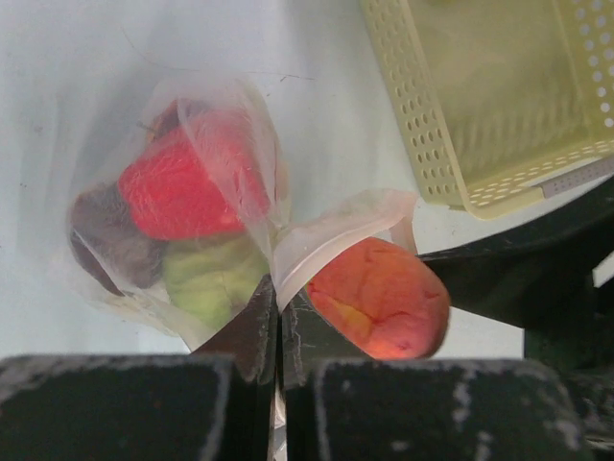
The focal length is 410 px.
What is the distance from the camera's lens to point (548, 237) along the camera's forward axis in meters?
0.178

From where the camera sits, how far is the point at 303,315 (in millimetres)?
102

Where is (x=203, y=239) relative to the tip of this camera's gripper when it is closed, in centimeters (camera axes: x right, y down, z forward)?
(-5.8, -1.3, 11.7)

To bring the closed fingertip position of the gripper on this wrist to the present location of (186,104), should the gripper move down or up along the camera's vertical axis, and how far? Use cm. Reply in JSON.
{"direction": "up", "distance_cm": 12.6}

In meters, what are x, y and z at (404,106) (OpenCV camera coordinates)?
(0.083, -0.107, 0.360)

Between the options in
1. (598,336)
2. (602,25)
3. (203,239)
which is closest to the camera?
(598,336)

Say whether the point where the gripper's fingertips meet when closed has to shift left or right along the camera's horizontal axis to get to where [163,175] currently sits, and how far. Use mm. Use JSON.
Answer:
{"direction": "left", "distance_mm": 82}

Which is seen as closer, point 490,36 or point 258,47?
point 258,47

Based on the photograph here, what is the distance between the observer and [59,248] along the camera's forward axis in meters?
0.333

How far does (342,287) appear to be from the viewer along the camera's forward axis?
0.557 ft

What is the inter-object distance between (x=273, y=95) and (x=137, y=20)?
128 millimetres

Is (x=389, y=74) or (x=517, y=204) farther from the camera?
(x=389, y=74)

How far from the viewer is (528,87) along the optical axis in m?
0.410

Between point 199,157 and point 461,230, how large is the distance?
270mm

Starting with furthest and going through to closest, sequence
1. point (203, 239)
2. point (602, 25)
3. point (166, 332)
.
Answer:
point (602, 25) → point (166, 332) → point (203, 239)

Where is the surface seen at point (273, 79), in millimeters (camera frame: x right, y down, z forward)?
(-30, -133, 361)

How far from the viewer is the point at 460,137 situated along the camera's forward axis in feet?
1.306

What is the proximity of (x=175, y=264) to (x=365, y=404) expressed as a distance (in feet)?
0.861

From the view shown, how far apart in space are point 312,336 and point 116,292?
0.288 m

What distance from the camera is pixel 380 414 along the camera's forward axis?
1.25 inches

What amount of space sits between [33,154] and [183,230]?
16.7 cm

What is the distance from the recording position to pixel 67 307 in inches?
13.27

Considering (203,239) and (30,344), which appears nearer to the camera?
(203,239)

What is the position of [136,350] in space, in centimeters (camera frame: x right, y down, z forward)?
(-14.9, 10.4, 35.1)

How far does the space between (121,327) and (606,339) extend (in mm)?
334

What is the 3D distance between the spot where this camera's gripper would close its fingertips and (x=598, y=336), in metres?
0.123

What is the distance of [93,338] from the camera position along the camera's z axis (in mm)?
343
